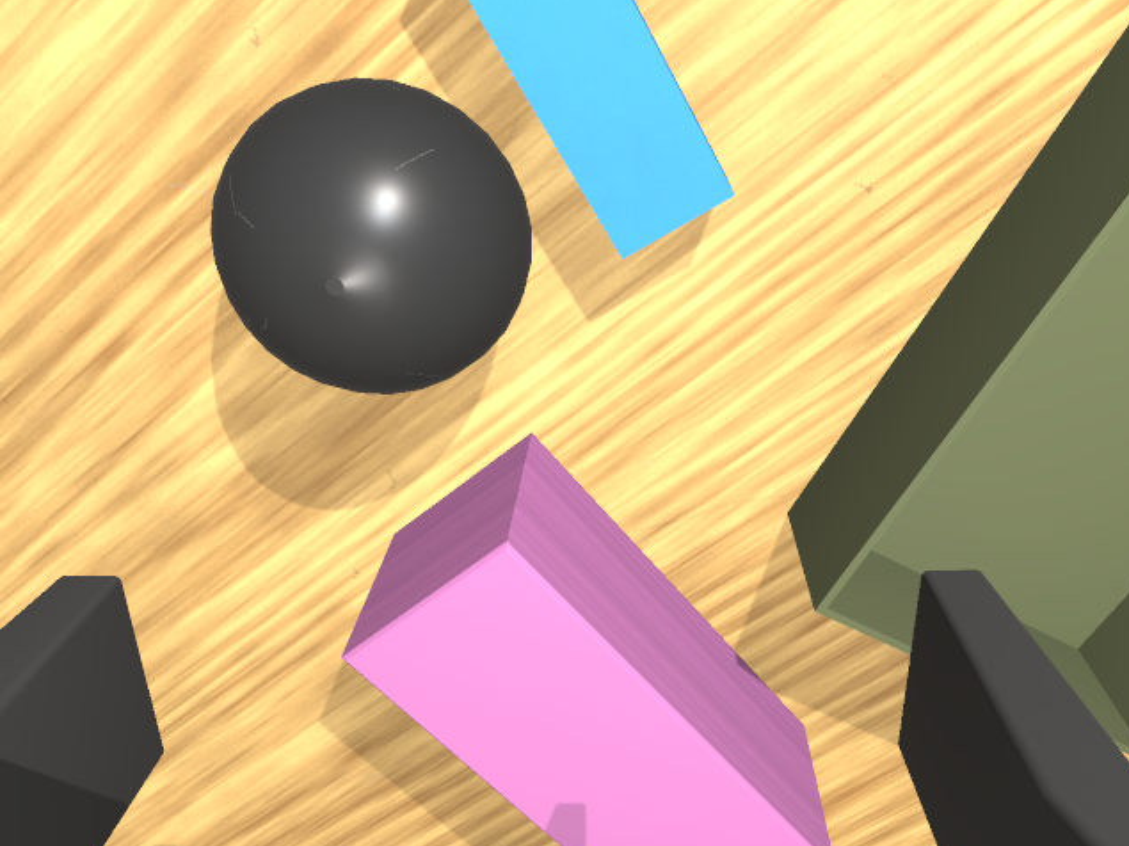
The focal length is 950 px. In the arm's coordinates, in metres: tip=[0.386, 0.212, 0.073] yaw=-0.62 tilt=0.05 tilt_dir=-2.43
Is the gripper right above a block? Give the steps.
Block: at (600, 93)
Where the gripper would land: (593, 248)
Gap right in the picture: about 0.003 m
Gap up in the picture: about 0.040 m
Picture right, in the arm's axes = (cos(yaw), sin(yaw)) = (cos(-0.62), sin(-0.62)) = (0.814, -0.581)
Picture up, in the arm's axes = (-sin(yaw), cos(yaw)) = (0.581, 0.814)
Move = gap right * picture right + gap up * picture up = 0.003 * (0.814, -0.581) + 0.040 * (0.581, 0.814) = (0.026, 0.031) m
Target = tip + move = (0.386, 0.212) + (0.026, 0.031) = (0.412, 0.243) m
Length of the move = sqrt(0.026^2 + 0.031^2) = 0.040 m
Lined up (within 0.02 m)? 0.040 >= 0.02, so no
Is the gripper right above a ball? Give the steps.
Ball: at (370, 235)
Where the gripper would land: (593, 248)
Gap right in the picture: about -0.038 m
Gap up in the picture: about 0.020 m
Picture right, in the arm's axes = (cos(yaw), sin(yaw)) = (cos(-0.62), sin(-0.62)) = (0.814, -0.581)
Picture up, in the arm's axes = (-sin(yaw), cos(yaw)) = (0.581, 0.814)
Move = gap right * picture right + gap up * picture up = -0.038 * (0.814, -0.581) + 0.020 * (0.581, 0.814) = (-0.019, 0.038) m
Target = tip + move = (0.386, 0.212) + (-0.019, 0.038) = (0.367, 0.250) m
Length of the move = sqrt((-0.019)^2 + 0.038^2) = 0.042 m
Lined up (within 0.02 m)? 0.042 >= 0.02, so no
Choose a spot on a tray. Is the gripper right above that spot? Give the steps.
Tray: at (1112, 393)
Where the gripper would land: (593, 248)
Gap right in the picture: about 0.140 m
Gap up in the picture: about -0.039 m
Picture right, in the arm's axes = (cos(yaw), sin(yaw)) = (cos(-0.62), sin(-0.62)) = (0.814, -0.581)
Picture up, in the arm's axes = (-sin(yaw), cos(yaw)) = (0.581, 0.814)
Move = gap right * picture right + gap up * picture up = 0.140 * (0.814, -0.581) + (-0.039) * (0.581, 0.814) = (0.091, -0.113) m
Target = tip + move = (0.386, 0.212) + (0.091, -0.113) = (0.477, 0.099) m
Length of the move = sqrt(0.091^2 + (-0.113)^2) = 0.145 m
Lined up (within 0.02 m)? 0.145 >= 0.02, so no
